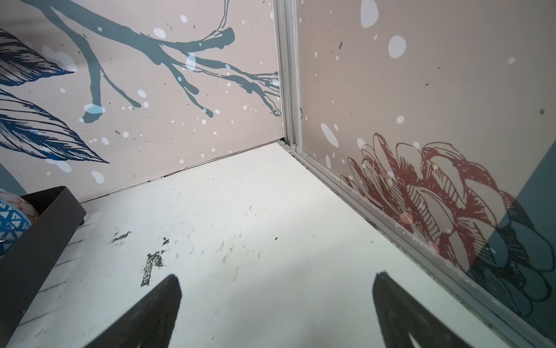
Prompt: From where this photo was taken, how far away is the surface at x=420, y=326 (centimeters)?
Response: 6.1 centimeters

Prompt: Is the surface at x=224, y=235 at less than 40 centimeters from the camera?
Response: yep

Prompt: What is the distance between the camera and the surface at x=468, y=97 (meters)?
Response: 0.192 meters

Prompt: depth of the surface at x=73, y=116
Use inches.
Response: 14.4 inches

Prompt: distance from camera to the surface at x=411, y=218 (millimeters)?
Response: 298 millimeters

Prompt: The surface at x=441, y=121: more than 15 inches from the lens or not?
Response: nope

